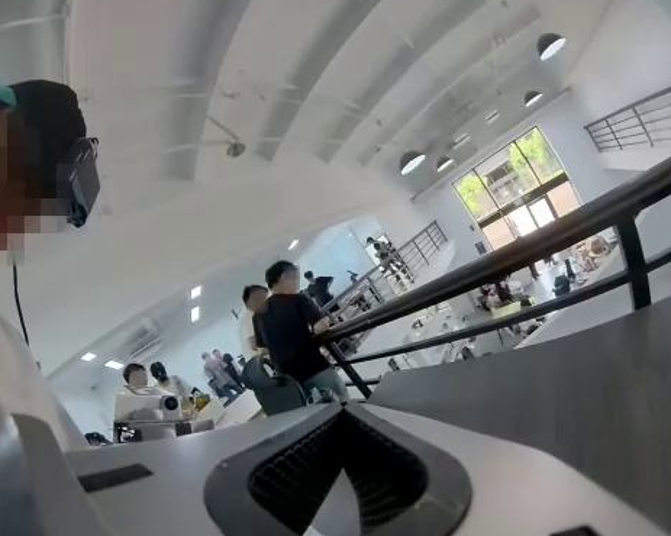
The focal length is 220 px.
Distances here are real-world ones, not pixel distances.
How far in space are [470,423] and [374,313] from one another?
1.777ft

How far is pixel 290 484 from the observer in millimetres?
61

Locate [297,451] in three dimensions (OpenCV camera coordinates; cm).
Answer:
(-1.6, 7.1, 6.8)

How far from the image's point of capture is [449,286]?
0.621m

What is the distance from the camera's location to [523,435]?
0.255 m

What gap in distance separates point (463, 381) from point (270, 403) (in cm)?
93.0

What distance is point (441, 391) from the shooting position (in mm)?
523

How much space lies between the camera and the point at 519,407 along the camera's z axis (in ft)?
1.030

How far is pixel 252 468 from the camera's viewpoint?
0.171 ft

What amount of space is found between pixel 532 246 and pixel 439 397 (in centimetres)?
47.5

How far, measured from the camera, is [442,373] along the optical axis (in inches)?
23.32

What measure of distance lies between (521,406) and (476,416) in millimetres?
106

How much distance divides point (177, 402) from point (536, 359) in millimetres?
718

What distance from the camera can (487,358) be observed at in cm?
51.1

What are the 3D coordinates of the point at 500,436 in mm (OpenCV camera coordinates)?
(332, 325, 289)

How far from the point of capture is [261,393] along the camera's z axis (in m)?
1.002

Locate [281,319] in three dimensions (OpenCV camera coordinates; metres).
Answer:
(-0.300, 0.280, 1.174)
